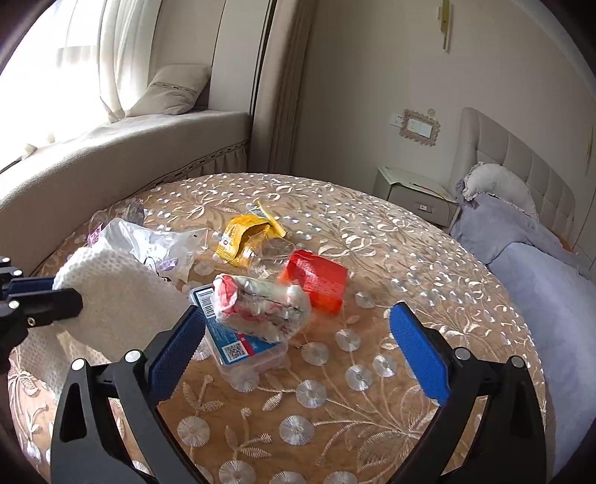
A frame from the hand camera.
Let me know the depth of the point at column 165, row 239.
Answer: Its depth is about 19.3 cm.
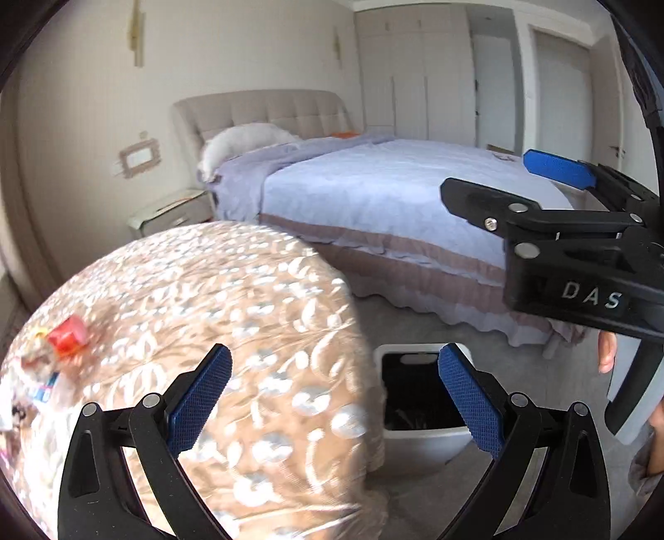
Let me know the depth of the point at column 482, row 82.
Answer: Its depth is about 226.4 cm.
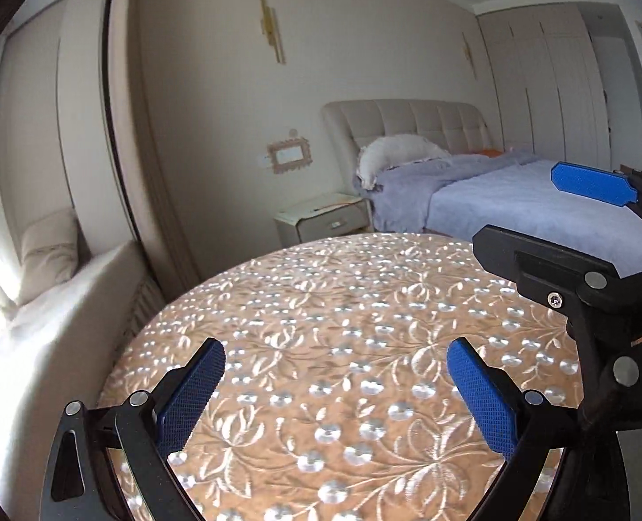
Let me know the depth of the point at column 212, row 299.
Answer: Its depth is about 55.1 cm.
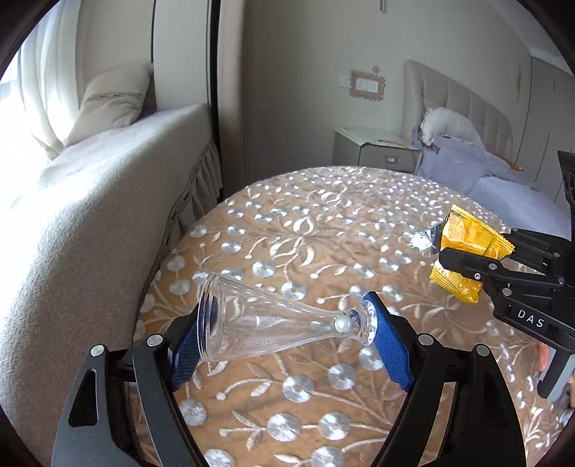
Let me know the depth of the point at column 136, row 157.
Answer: Its depth is about 24.0 cm.
